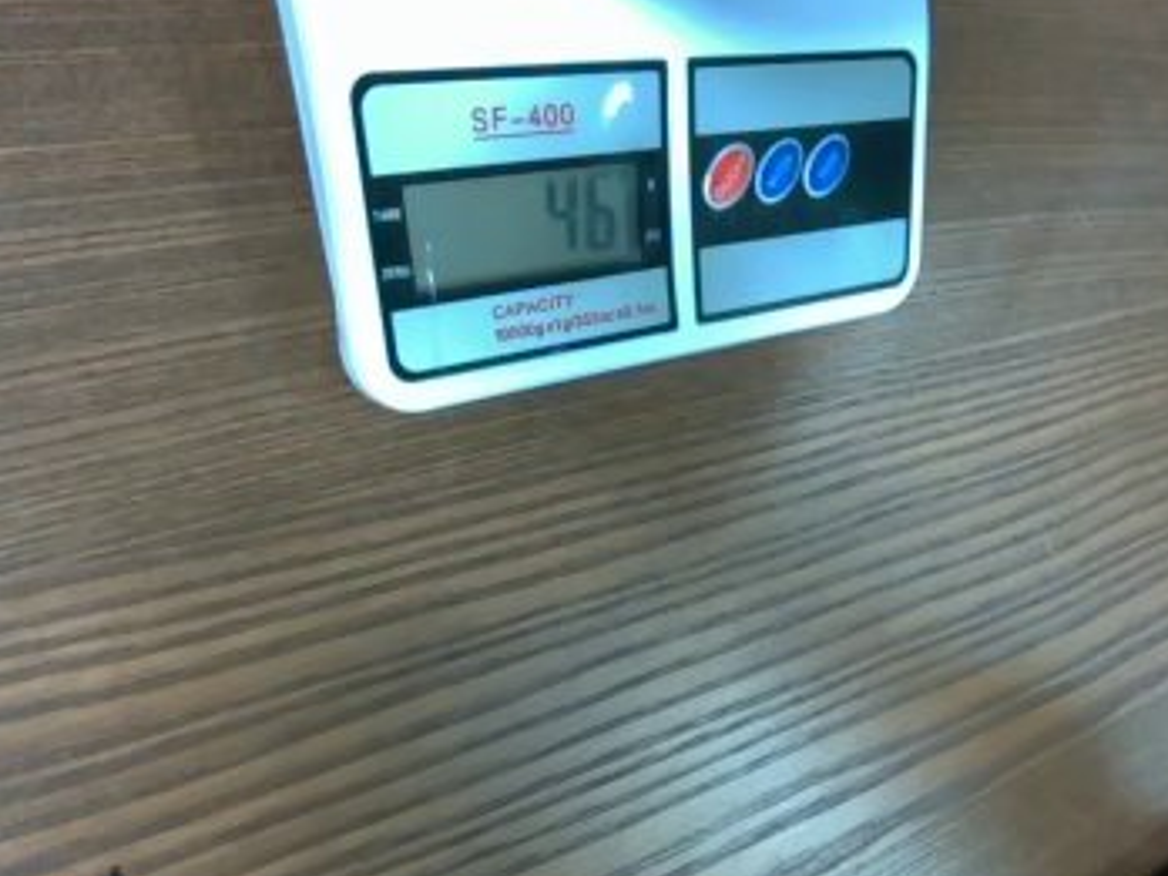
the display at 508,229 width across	2 centimetres
